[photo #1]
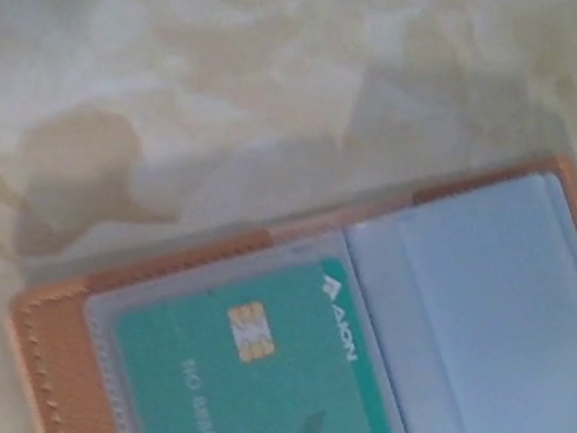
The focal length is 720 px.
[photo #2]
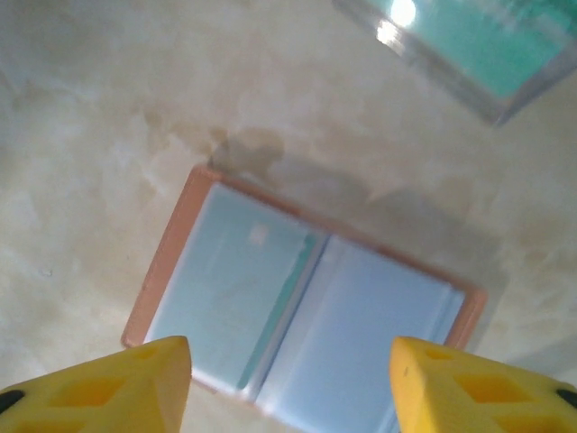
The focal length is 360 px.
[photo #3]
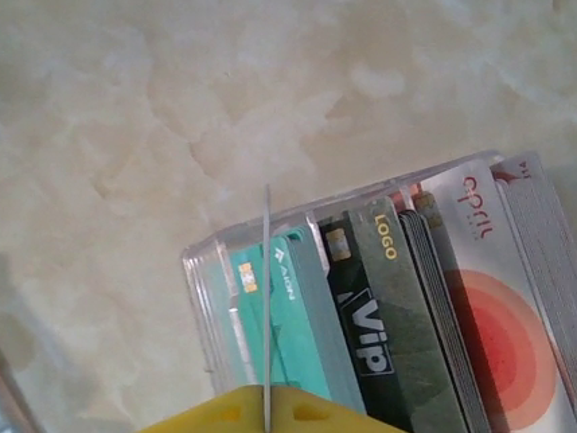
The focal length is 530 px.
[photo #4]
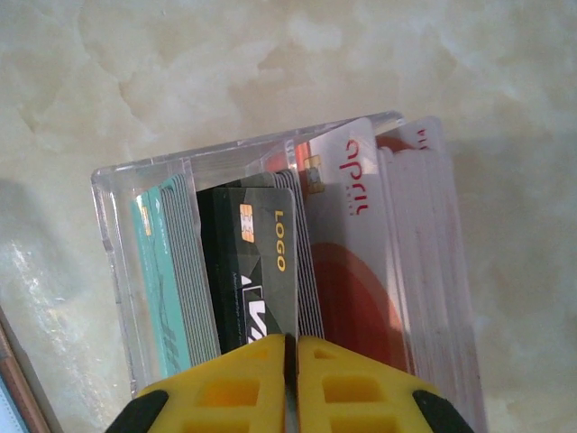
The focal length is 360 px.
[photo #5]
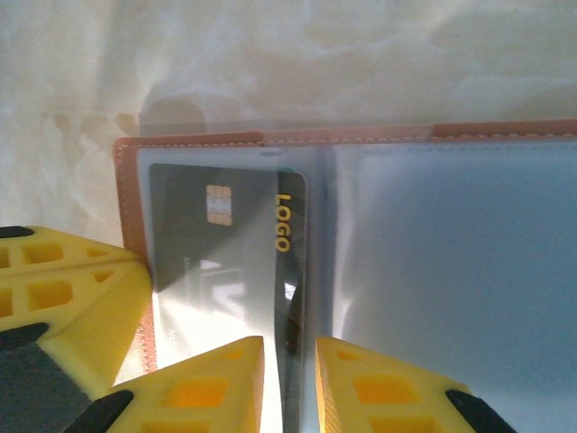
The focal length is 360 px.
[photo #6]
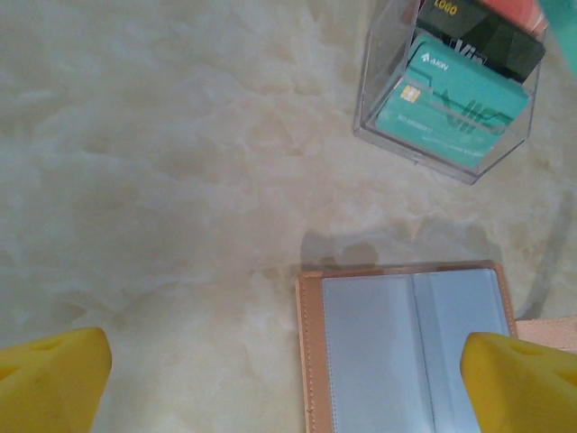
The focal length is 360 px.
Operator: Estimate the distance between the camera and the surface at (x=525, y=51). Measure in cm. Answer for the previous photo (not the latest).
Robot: 7 centimetres.
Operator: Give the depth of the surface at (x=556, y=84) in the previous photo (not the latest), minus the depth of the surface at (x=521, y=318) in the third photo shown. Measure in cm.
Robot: -9 centimetres.
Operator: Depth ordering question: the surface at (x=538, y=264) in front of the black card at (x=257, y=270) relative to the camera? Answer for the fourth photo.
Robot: No.
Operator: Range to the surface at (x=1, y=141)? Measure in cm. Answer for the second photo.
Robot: 19 centimetres.
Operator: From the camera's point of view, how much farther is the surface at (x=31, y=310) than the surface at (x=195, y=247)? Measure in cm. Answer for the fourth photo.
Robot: 5 centimetres.
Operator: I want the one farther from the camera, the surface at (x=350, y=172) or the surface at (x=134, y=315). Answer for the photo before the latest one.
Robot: The surface at (x=134, y=315).
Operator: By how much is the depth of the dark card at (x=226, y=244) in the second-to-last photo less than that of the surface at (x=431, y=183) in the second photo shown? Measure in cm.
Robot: 7 centimetres.
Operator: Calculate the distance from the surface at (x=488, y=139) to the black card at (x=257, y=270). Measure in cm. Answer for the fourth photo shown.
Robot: 13 centimetres.
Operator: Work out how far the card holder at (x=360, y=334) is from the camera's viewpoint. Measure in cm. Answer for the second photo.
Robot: 17 centimetres.
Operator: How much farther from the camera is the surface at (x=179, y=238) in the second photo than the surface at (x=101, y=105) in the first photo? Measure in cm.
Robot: 4 centimetres.
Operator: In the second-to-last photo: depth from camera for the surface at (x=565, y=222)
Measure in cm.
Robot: 7 centimetres.
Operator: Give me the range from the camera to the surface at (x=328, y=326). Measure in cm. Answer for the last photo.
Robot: 19 centimetres.
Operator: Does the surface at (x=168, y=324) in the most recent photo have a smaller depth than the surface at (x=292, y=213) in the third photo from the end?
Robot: No.
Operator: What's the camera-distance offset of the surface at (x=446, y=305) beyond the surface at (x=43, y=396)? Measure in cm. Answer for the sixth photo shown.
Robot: 15 centimetres.
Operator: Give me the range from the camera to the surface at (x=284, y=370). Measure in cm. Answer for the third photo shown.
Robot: 19 centimetres.
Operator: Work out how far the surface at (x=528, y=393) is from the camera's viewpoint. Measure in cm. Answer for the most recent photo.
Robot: 7 centimetres.
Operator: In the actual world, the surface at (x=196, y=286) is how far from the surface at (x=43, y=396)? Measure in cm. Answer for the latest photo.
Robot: 11 centimetres.
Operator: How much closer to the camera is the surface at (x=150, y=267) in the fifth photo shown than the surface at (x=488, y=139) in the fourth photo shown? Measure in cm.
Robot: 4 centimetres.
